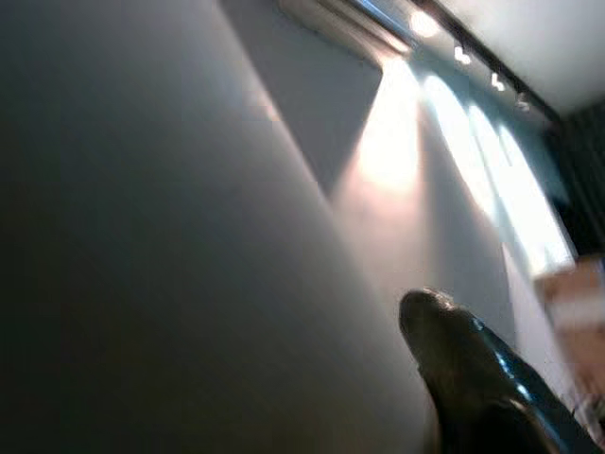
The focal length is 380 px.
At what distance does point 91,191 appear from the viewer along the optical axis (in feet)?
0.255

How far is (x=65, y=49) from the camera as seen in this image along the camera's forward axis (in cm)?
9.1

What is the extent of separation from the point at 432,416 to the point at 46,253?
75mm

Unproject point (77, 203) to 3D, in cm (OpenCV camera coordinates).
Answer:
(-4.5, -0.4, 7.6)

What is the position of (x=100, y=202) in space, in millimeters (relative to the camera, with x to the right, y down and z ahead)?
(-41, -4, 77)

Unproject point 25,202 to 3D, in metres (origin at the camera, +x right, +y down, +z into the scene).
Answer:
(-0.054, -0.004, 0.074)

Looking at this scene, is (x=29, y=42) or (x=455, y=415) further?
(x=29, y=42)

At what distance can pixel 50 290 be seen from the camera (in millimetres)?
69

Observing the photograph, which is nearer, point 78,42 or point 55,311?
point 55,311

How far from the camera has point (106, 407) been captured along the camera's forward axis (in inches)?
2.52

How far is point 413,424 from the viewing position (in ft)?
0.211

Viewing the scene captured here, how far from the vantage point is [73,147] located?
0.081m

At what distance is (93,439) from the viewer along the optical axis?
62 millimetres

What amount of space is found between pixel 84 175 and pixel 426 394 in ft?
0.260

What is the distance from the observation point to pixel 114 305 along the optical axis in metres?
0.070

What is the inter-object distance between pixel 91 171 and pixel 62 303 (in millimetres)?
28

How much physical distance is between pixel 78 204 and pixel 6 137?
0.021m

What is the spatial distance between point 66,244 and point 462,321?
0.076 m

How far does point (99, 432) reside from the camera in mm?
63
